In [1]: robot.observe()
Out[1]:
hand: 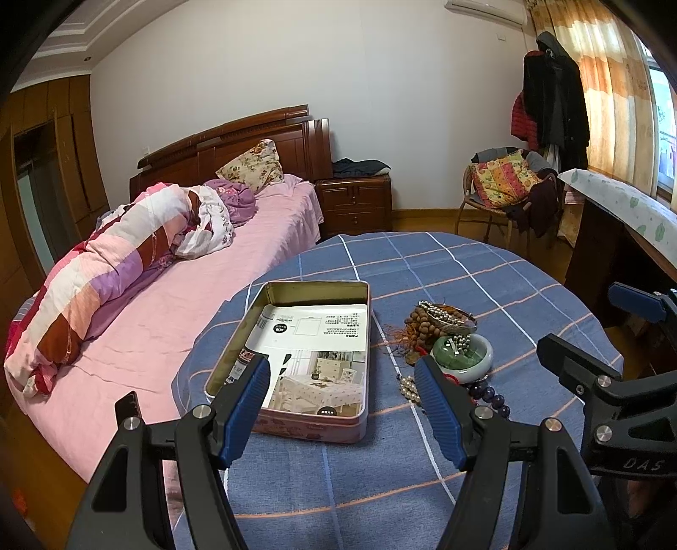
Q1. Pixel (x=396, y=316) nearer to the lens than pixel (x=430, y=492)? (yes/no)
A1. No

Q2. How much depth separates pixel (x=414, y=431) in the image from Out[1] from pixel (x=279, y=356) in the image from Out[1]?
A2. It's 87mm farther away.

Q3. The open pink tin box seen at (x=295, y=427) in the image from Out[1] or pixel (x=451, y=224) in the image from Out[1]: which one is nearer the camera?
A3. Going with the open pink tin box seen at (x=295, y=427) in the image from Out[1].

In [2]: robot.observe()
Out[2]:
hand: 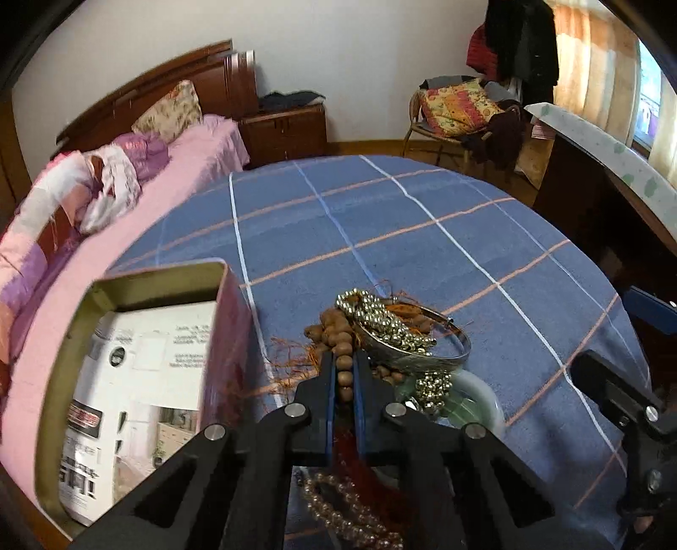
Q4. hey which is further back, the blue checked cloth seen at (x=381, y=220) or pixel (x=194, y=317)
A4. The blue checked cloth seen at (x=381, y=220) is more distant.

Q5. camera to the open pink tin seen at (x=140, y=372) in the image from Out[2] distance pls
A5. The open pink tin seen at (x=140, y=372) in the image from Out[2] sits about 142mm away.

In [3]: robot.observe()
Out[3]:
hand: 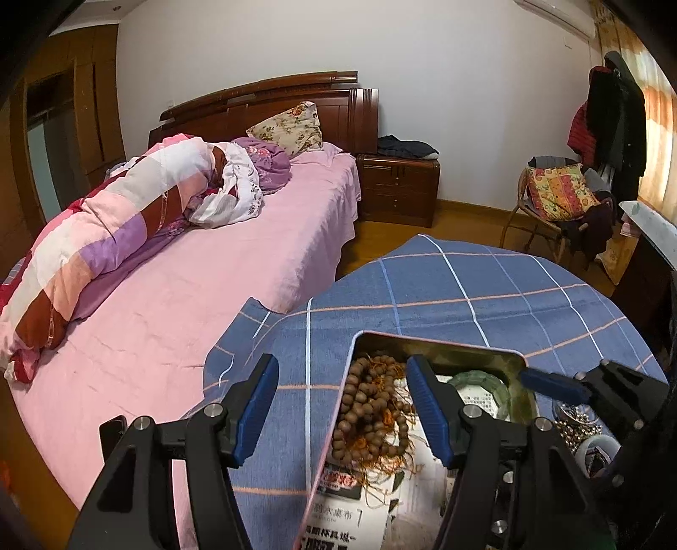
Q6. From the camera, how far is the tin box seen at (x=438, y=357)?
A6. Somewhere near 198mm.

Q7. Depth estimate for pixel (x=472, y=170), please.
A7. It's about 1714mm away.

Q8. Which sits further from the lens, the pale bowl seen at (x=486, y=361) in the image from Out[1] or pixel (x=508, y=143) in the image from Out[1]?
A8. It would be pixel (x=508, y=143) in the image from Out[1].

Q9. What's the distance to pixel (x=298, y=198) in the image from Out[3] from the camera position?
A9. 950mm or so.

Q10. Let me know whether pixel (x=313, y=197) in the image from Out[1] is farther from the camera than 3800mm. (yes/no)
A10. No

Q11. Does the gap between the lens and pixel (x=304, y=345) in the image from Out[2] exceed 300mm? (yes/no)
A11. No

